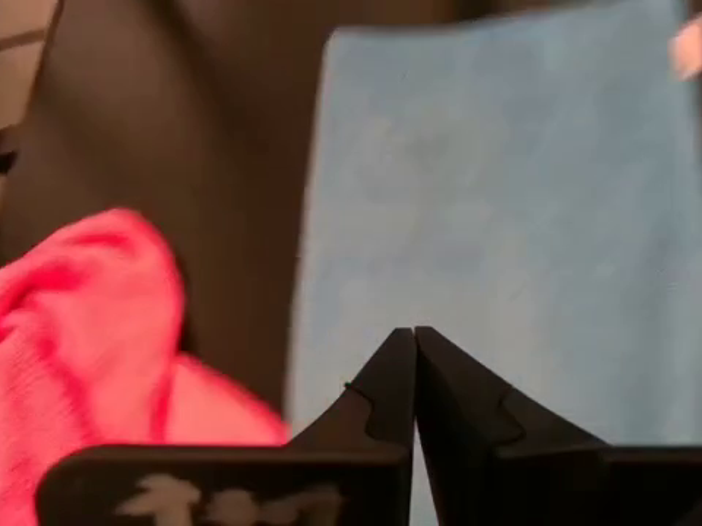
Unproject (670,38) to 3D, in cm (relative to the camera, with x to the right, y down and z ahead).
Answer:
(16.6, -11.7, 24.0)

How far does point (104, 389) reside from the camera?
0.239 m

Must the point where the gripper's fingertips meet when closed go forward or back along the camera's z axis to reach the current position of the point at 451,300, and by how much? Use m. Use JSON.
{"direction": "forward", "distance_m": 0.114}

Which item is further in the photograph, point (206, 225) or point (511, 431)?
point (206, 225)

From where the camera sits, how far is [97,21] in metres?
0.385

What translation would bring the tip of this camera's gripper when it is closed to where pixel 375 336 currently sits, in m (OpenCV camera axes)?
(-0.002, 0.016, 0.118)

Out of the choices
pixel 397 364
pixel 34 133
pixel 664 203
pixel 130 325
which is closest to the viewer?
pixel 397 364

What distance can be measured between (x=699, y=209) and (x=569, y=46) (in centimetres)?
11.3

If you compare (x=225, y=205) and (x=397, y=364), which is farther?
(x=225, y=205)

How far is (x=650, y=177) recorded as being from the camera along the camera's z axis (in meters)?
0.218

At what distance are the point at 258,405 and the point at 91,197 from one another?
190 millimetres

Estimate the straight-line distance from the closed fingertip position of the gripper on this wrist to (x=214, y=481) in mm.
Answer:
77

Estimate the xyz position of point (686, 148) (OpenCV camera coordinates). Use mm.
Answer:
(159, -54, 218)

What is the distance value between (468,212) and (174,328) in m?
0.165

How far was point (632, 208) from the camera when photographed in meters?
0.215

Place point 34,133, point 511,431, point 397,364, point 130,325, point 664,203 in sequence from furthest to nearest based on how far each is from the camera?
1. point 34,133
2. point 130,325
3. point 664,203
4. point 397,364
5. point 511,431

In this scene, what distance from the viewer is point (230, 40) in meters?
0.332

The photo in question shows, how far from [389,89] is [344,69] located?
36 mm

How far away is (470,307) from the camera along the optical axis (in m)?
0.220

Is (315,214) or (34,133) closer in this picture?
(315,214)

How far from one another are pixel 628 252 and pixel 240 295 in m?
0.192

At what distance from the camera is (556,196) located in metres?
0.227

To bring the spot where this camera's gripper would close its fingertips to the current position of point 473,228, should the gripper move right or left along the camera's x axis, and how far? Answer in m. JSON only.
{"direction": "right", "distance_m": 0.047}

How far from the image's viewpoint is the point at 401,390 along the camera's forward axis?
7.2 cm

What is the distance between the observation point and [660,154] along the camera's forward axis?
0.723ft

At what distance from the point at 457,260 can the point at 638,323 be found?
0.270 feet

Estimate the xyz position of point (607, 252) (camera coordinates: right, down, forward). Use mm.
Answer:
(117, -5, 211)
